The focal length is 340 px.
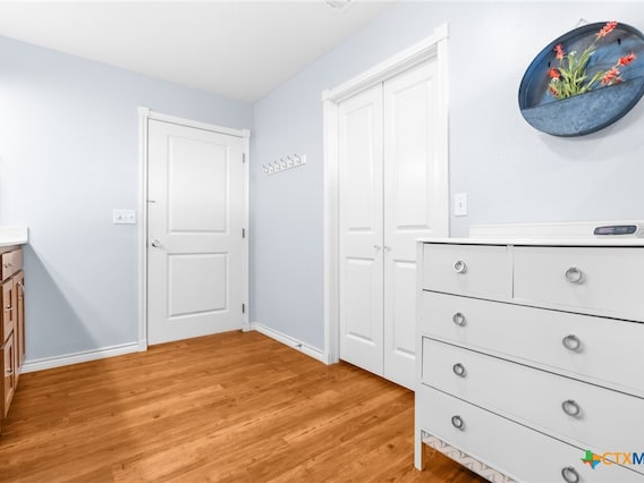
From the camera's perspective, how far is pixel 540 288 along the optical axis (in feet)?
3.59

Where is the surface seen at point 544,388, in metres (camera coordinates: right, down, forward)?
(0.70, 0.46, 1.08)

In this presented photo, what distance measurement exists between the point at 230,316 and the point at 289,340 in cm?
78

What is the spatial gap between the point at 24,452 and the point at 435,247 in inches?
79.9

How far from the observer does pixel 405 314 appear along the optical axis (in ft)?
7.16

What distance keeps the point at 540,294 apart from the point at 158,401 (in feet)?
6.75

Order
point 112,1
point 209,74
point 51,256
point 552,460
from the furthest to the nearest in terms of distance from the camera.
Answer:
point 209,74 > point 51,256 > point 112,1 > point 552,460

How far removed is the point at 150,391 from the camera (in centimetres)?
214

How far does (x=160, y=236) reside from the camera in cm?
304

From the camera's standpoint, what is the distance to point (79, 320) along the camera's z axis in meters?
2.64

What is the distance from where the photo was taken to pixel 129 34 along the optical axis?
238 centimetres

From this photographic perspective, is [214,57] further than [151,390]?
Yes

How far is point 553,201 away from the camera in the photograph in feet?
4.72

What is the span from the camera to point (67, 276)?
8.47 feet

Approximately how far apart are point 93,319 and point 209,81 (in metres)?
2.28

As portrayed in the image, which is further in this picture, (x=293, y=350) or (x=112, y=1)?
(x=293, y=350)

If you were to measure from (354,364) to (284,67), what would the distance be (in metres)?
2.49

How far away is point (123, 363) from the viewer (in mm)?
2616

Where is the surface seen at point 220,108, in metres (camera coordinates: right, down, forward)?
(-1.03, -1.34, 3.39)

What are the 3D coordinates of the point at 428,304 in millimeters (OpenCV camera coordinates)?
(436, 260, 1408)

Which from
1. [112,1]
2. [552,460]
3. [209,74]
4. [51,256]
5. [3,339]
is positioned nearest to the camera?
[552,460]

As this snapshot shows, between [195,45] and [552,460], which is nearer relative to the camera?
[552,460]

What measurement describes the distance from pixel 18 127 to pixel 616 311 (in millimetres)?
3479
